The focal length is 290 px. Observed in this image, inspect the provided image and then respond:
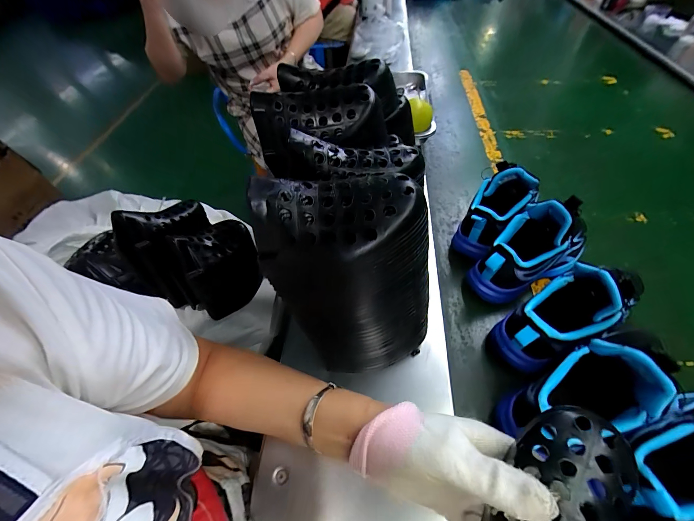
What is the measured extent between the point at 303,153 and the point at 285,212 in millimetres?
80

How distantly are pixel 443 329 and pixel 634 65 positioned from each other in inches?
60.11

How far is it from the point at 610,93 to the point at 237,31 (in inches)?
44.56

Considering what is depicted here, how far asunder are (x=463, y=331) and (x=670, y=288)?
0.379 m

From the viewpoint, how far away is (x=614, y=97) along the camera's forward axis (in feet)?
2.835

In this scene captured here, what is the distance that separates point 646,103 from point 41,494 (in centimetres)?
135.2

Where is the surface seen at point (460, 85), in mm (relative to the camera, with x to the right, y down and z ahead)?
(391, -601, 1001)

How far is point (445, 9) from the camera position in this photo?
1612mm

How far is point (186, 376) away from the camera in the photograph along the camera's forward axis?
247 mm

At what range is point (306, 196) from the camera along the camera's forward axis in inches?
9.32

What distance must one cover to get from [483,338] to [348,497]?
0.957 ft

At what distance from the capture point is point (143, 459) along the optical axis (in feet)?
0.541

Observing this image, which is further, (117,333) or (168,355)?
(168,355)

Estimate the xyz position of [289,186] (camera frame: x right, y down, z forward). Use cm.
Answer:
(-4.7, -5.9, 23.4)

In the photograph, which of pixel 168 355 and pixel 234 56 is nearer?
pixel 168 355

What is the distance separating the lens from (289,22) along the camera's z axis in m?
0.927

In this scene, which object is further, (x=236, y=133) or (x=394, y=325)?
(x=236, y=133)

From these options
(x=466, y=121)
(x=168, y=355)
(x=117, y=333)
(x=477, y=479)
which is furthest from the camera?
(x=466, y=121)

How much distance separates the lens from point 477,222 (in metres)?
0.467

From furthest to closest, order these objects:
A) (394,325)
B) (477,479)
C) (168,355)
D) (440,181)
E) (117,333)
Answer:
(440,181) → (394,325) → (168,355) → (117,333) → (477,479)

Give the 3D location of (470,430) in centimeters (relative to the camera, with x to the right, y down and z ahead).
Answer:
(9.0, 12.4, 21.3)

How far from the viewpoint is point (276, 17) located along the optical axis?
885 mm

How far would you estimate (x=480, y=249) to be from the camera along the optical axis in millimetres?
494
